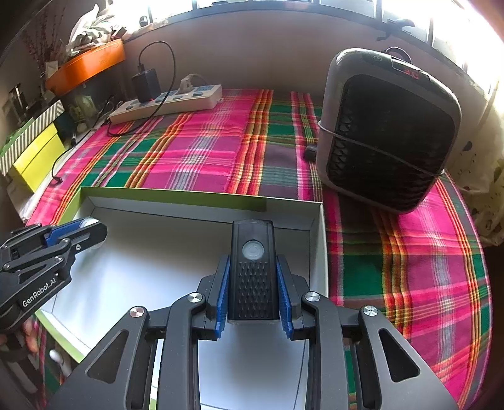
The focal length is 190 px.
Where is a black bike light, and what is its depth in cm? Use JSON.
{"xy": [254, 268], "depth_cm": 10.3}
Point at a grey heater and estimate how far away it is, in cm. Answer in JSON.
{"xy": [387, 126], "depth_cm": 9.9}
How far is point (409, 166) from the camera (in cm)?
10.6
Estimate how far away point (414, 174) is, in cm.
10.7
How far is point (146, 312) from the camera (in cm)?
6.4
